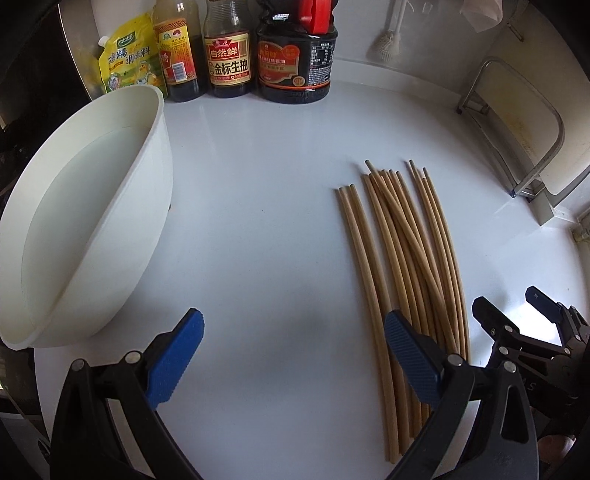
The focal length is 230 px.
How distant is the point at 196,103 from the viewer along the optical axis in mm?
256

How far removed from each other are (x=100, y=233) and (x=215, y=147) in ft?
0.546

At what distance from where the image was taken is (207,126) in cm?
23.1

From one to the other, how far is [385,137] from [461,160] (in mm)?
124

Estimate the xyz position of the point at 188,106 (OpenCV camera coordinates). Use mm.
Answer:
(-155, -205, 254)

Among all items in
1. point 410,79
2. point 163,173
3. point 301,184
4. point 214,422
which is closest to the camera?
point 214,422

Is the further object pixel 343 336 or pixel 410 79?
pixel 410 79

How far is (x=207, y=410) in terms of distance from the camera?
11.8 cm

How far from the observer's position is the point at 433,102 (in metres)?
0.306

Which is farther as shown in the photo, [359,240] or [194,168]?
[194,168]

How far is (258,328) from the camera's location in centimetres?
14.6

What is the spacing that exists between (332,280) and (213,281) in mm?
87

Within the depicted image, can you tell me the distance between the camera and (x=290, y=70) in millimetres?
204

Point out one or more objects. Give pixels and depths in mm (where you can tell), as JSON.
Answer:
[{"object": "yellow seasoning pouch", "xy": [125, 59]}, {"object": "white bowl", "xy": [111, 207], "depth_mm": 86}]

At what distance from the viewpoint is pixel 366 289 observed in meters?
0.158

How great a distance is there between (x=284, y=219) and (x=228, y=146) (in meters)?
0.110

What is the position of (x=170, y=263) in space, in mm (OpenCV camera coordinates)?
(-99, 12, 161)

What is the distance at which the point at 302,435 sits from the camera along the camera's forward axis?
11.5 cm
